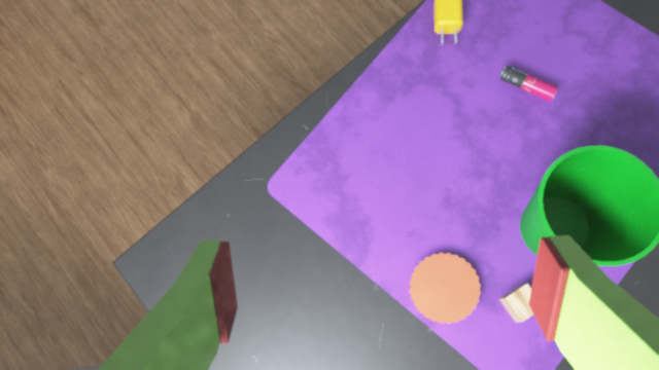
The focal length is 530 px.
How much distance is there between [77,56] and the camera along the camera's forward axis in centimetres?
160.4

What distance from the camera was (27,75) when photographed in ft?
5.266

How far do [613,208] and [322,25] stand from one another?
1.259m

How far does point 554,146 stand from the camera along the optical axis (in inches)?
18.75

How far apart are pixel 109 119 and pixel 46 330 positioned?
23.90 inches

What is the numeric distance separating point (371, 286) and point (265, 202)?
12.4 cm

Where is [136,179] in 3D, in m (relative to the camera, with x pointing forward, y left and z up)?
(1.490, 0.546, 0.016)

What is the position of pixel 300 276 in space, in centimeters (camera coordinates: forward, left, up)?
(47.1, 2.6, -8.2)

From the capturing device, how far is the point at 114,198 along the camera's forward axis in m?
1.483

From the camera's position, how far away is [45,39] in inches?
64.13

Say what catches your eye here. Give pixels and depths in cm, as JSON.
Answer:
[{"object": "cap", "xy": [445, 288], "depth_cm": 44.5}, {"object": "plug", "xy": [448, 17], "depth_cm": 49.2}, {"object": "cup", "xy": [596, 206], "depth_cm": 43.4}, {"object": "cube", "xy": [518, 302], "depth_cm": 42.6}, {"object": "battery", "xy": [528, 83], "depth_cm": 47.8}]

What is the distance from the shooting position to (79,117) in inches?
61.18

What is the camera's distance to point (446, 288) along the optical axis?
17.51 inches

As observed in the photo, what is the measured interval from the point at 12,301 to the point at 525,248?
4.765 feet

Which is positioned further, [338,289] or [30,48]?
[30,48]

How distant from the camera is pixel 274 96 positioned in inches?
59.44

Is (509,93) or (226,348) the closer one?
(226,348)

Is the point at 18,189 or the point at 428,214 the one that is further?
the point at 18,189
